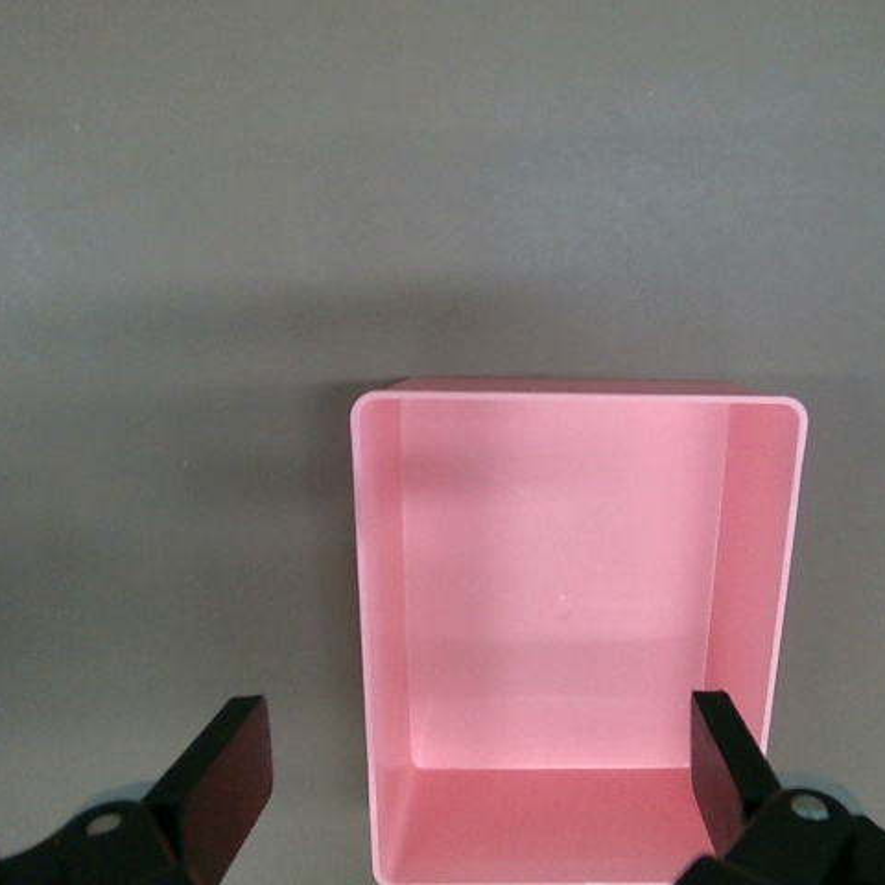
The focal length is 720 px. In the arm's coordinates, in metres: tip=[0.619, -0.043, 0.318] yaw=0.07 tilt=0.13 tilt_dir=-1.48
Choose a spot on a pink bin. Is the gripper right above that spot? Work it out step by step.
Pink bin: pixel (574, 542)
Going straight down, the gripper lands at: (504, 417)
Offset right in the picture ≈ 0.047 m
Offset up in the picture ≈ -0.089 m
Picture right, in the arm's axes = (cos(yaw), sin(yaw)) = (cos(0.07), sin(0.07)) = (0.998, 0.070)
Picture up, in the arm's axes = (-sin(yaw), cos(yaw)) = (-0.070, 0.998)
Move = offset right × picture right + offset up × picture up = 0.047 × (0.998, 0.070) + (-0.089) × (-0.070, 0.998) = (0.053, -0.086) m
Target = tip + move = (0.619, -0.043) + (0.053, -0.086) = (0.672, -0.129) m
Distance to move = √(0.053² + (-0.086)²) = 0.101 m
Lined up (within 0.02 m)? 0.101 ≥ 0.02, so no
